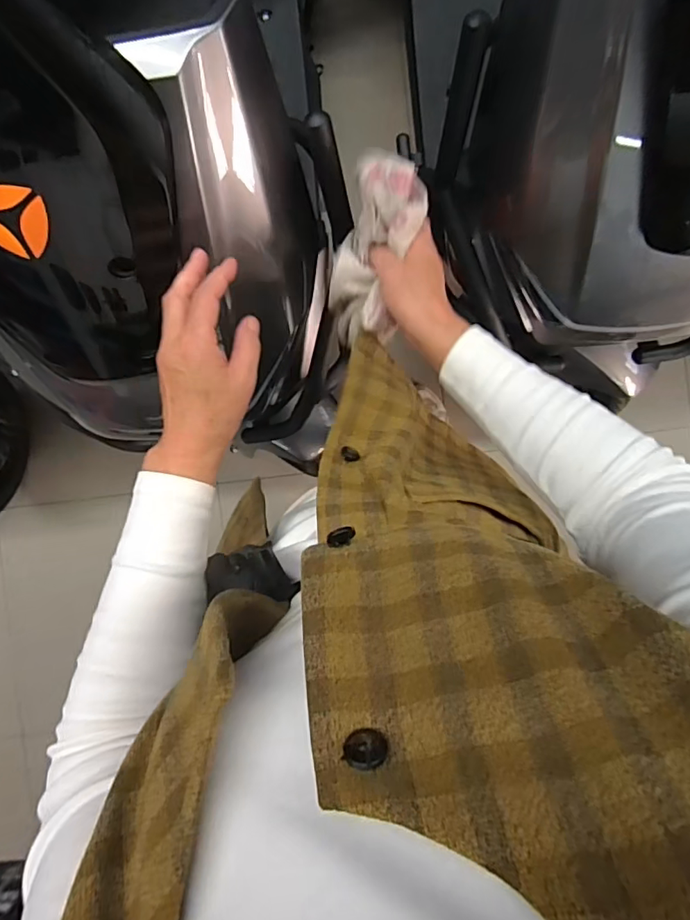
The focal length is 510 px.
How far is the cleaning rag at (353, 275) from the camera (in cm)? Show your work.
Endpoints: (399, 155), (350, 346)
Real size ≈ 18.3 cm
Apparent size = √((399 - 350)² + (346 - 155)²) = 197 px
Depth = focal length × real size / apparent size = 510 × 18.3 / 197 = 47.4 cm
